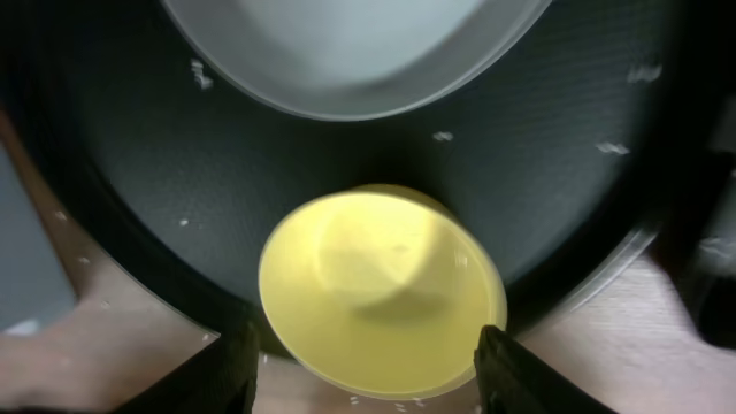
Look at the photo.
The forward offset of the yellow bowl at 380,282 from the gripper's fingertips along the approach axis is 5 inches.
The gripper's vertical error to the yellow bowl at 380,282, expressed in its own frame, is 3 inches down.
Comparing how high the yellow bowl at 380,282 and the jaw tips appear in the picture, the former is higher.
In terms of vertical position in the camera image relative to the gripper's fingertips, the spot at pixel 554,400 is further down.
